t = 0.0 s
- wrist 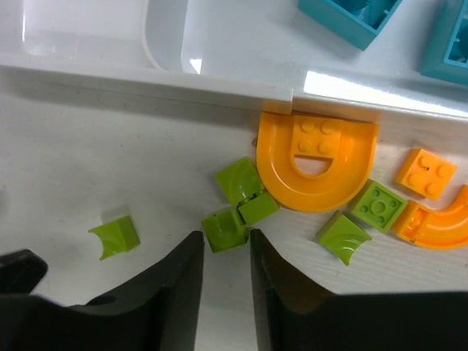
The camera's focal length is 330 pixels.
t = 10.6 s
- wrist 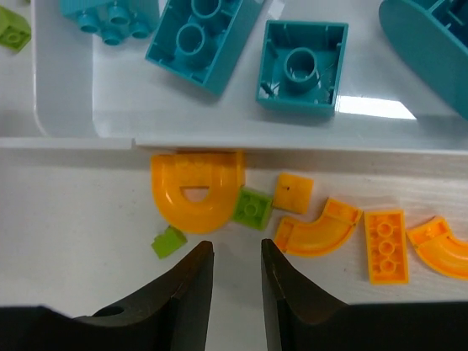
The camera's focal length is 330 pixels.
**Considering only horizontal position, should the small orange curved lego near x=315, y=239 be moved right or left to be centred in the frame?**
left

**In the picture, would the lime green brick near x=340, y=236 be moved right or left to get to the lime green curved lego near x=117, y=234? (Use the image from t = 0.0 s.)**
left

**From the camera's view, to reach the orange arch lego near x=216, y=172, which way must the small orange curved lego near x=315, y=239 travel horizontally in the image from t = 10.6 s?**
left

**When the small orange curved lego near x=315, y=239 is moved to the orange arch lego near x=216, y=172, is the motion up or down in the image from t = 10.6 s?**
up

